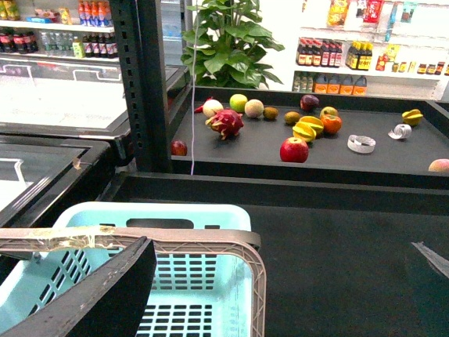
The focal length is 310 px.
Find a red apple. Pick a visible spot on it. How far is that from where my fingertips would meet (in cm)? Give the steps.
Where the fingertips would meet: at (282, 248), depth ~ 10.2 cm
Red apple: at (294, 150), depth ~ 102.4 cm
Ahead = object depth - fingertip depth = 102.4 - 10.2 = 92.2 cm
Right of the fingertips ~ 13.4 cm
Down from the fingertips ~ -15.3 cm
Straight-line distance = sqrt(ahead**2 + right**2 + down**2) = sqrt(92.2**2 + 13.4**2 + (-15.3)**2) = 94.4 cm
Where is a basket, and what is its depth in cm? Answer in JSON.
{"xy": [200, 329], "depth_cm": 53.4}
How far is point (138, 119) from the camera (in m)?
0.752
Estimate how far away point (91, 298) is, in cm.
6.9
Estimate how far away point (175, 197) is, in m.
0.839
